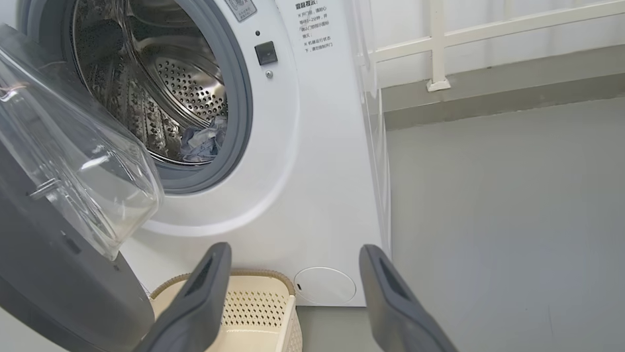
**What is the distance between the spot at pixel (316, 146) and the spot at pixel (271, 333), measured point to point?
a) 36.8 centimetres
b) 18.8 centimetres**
a

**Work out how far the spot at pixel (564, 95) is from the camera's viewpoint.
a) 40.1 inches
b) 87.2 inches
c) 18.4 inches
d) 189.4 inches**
a

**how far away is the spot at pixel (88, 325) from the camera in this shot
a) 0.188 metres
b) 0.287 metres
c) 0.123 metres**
a

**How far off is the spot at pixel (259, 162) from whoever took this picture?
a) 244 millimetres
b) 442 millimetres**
b

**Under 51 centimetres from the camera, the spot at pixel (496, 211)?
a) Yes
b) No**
b

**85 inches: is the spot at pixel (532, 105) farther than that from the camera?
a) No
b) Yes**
a

